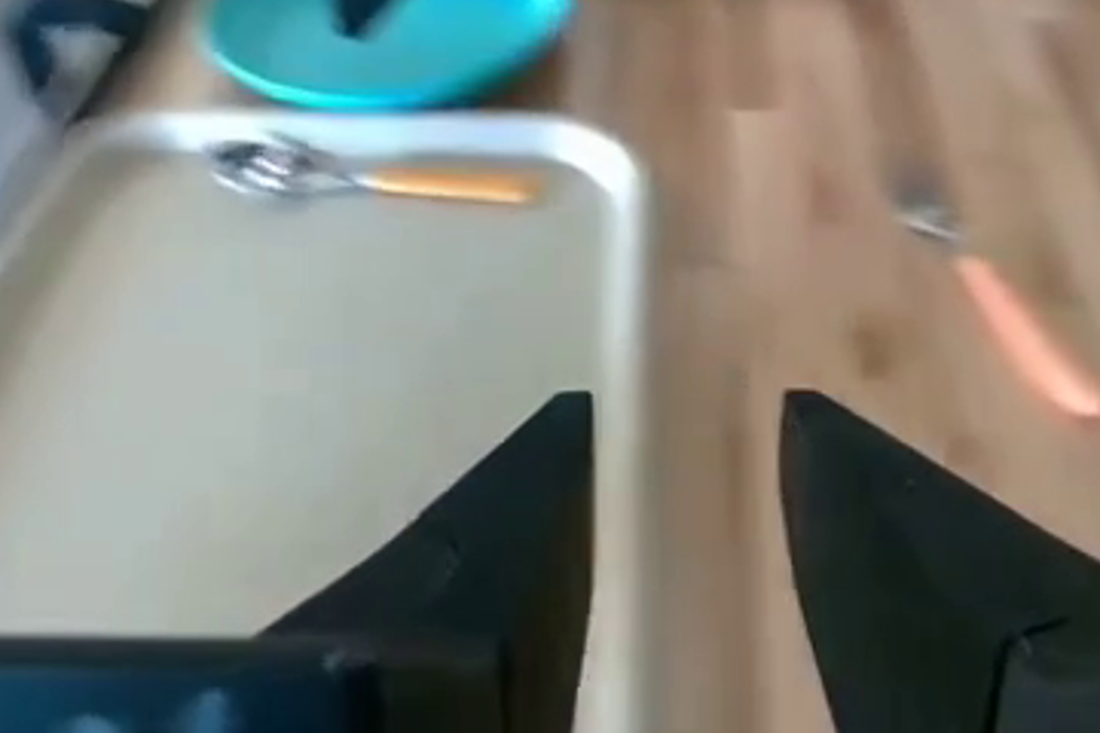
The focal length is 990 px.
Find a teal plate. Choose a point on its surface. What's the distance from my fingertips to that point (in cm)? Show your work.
Where the fingertips would meet: pixel (700, 441), depth: about 11.0 cm
Teal plate: pixel (475, 16), depth: about 71.6 cm
Forward = object depth - fingertip depth = 71.6 - 11.0 = 60.6 cm
Right of the fingertips: about -10.7 cm
Down from the fingertips: about -20.1 cm
Distance = sqrt(forward^2 + right^2 + down^2) = sqrt(60.6^2 + (-10.7)^2 + (-20.1)^2) = 64.7 cm
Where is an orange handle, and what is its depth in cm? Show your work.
Position in the image: (1040, 355)
Opposite edges: (957, 266), (1096, 417)
Size in the image = sqrt((1096 - 957)^2 + (417 - 266)^2) = 205 px
Actual size: about 11.0 cm
Depth = focal length * actual size / size in the image = 990 * 11.0 / 205 = 53.1 cm
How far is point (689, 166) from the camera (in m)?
0.609
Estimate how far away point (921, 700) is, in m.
0.071
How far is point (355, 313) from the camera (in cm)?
52.2
